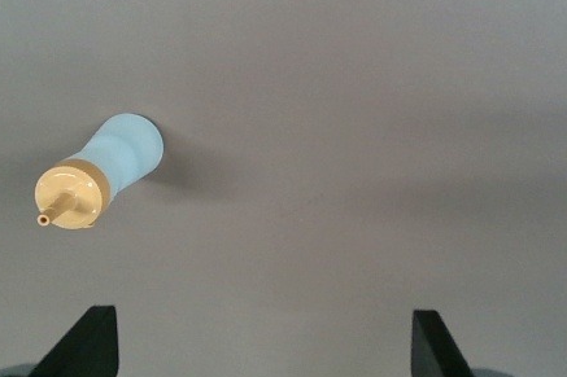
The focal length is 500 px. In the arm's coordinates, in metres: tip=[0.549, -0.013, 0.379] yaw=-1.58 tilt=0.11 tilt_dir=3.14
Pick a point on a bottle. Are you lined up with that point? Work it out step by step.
Bottle: pixel (74, 191)
Where the gripper would land: (287, 112)
Gap right in the picture ≈ -0.161 m
Gap up in the picture ≈ -0.029 m
Picture right, in the arm's axes = (cos(yaw), sin(yaw)) = (cos(-1.58), sin(-1.58)) = (-0.009, -1.000)
Picture up, in the arm's axes = (-sin(yaw), cos(yaw)) = (1.000, -0.009)
Move = gap right × picture right + gap up × picture up = -0.161 × (-0.009, -1.000) + (-0.029) × (1.000, -0.009) = (-0.028, 0.161) m
New position = tip + move = (0.549, -0.013) + (-0.028, 0.161) = (0.521, 0.148) m
Length of the move = √((-0.028)² + 0.161²) = 0.163 m
Lined up (within 0.02 m)? 0.163 ≥ 0.02, so no
